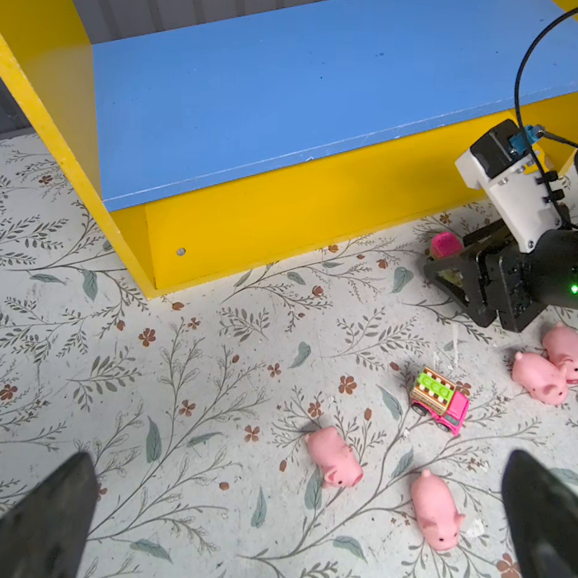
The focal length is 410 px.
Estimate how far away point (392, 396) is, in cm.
36.9
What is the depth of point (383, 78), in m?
0.380
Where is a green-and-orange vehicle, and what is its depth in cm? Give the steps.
Location: (437, 401)
Opposite edges: (414, 384), (465, 416)
Apparent size = sqrt((465 - 414)^2 + (416 - 384)^2) = 60 px
Physical size ≈ 4.7 cm
Depth = focal length * physical size / apparent size = 410 * 4.7 / 60 = 32.1 cm
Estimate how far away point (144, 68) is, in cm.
39.1
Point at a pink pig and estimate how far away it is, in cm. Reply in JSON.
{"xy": [331, 455], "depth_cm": 31.7}
